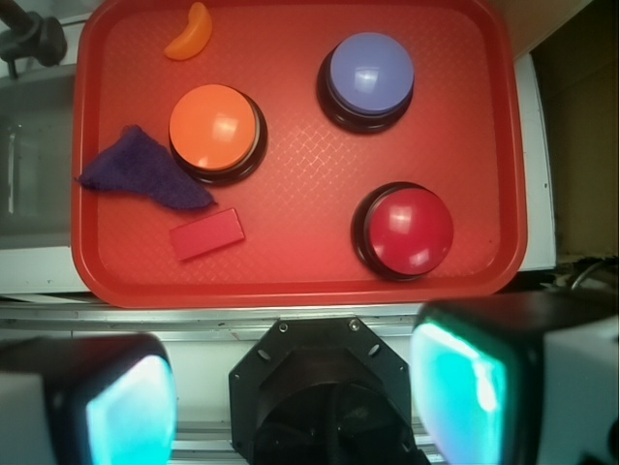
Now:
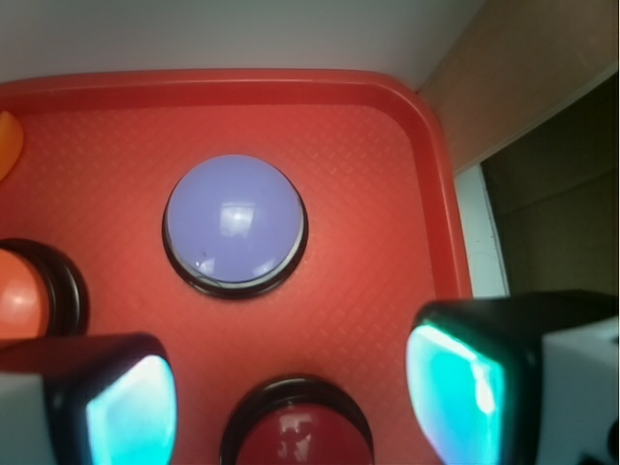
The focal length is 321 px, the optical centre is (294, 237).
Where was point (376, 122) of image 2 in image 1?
[459, 21]
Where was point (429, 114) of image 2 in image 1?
[498, 16]
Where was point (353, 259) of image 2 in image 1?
[439, 115]
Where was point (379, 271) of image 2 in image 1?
[457, 124]
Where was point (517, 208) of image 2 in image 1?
[557, 89]
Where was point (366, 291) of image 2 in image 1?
[447, 136]
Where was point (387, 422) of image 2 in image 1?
[456, 222]
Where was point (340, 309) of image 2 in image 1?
[429, 147]
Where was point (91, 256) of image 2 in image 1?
[268, 103]
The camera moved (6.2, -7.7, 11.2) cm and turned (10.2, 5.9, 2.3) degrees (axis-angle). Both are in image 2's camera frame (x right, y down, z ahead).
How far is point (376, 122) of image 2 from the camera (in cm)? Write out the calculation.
Same point in image 1: (459, 21)
Lens distortion: too large to triangulate
Depth by eye ~ 22.6 cm
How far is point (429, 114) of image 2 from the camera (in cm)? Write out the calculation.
Same point in image 1: (498, 16)
Lens distortion: too large to triangulate
Depth by eye ~ 21.2 cm
